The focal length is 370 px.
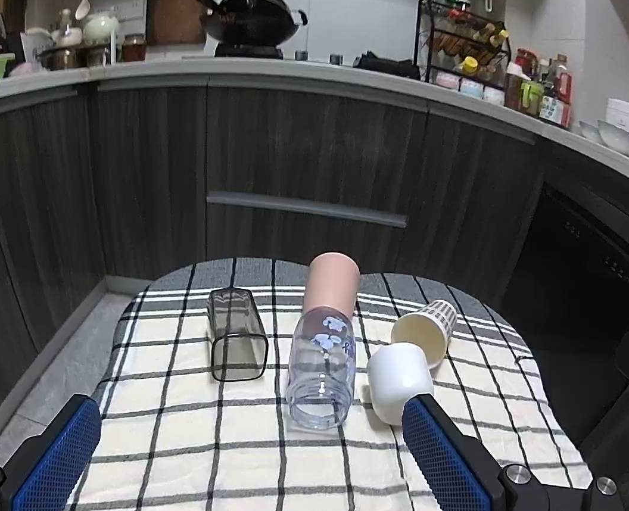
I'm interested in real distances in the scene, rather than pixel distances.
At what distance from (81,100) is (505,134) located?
122.6cm

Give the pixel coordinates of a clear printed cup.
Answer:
(323, 368)

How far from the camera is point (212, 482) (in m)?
0.257

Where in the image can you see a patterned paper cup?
[424,330]

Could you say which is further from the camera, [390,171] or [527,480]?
[390,171]

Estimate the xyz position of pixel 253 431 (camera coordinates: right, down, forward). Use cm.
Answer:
(-5.5, 16.8, 31.6)

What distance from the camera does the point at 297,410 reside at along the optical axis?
0.309 metres

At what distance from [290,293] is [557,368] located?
755mm

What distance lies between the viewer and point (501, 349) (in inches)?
19.04

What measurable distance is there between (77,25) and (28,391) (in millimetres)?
1451

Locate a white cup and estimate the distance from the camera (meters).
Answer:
[398, 378], 0.332 meters

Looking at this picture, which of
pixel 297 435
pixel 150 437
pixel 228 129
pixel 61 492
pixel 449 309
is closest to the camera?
pixel 61 492

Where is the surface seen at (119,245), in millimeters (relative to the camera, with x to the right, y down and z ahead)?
(-653, -45, 1105)

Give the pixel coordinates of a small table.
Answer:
(176,425)

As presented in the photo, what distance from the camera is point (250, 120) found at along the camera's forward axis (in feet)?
3.049

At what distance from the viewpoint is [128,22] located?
1.196 meters

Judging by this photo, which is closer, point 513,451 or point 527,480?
point 527,480

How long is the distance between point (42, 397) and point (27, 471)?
1.029 metres

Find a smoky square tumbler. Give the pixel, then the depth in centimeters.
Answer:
[236,335], 33.9 centimeters

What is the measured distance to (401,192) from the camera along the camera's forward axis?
101.7 cm

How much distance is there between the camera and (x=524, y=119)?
0.872 metres

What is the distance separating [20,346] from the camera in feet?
2.266

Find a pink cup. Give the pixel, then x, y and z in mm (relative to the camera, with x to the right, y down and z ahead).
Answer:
(331,280), at (22, 31, 459)
